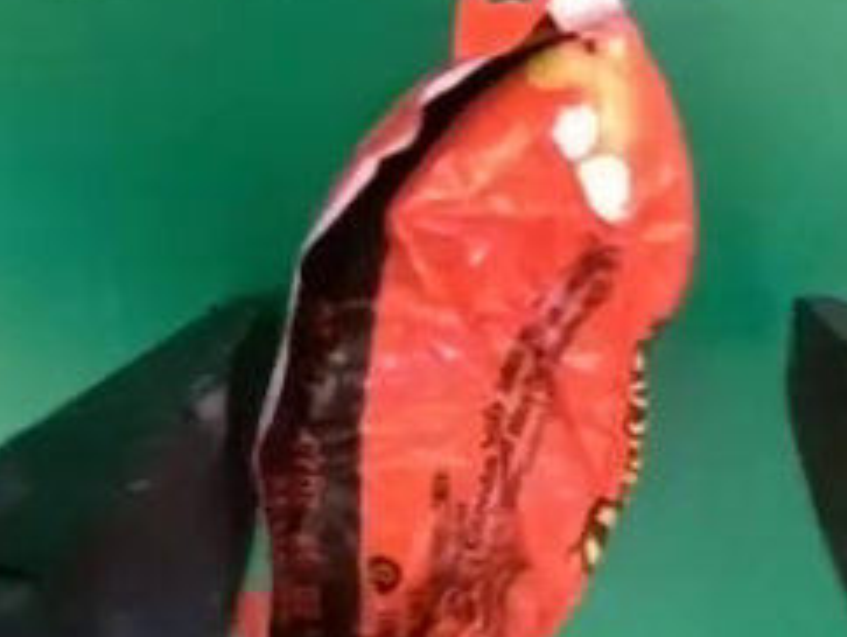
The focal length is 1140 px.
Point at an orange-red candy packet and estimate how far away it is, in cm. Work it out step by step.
Location: (491, 274)
Edges: (288, 318), (640, 408)
Apparent size = √((640 - 288)² + (408 - 318)²) = 363 px
Physical size ≈ 3.0 cm
Depth = focal length × physical size / apparent size = 1140 × 3.0 / 363 = 9.4 cm
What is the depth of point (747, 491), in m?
0.121
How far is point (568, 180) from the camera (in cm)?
8.9
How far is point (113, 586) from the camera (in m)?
0.063
